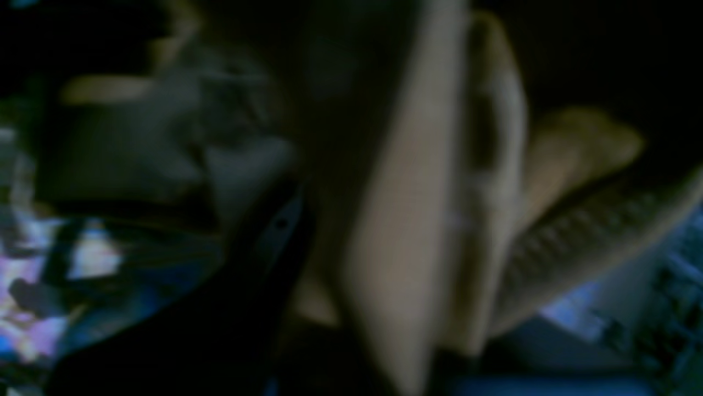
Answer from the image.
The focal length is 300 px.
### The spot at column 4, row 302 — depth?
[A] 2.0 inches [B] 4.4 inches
[B] 4.4 inches

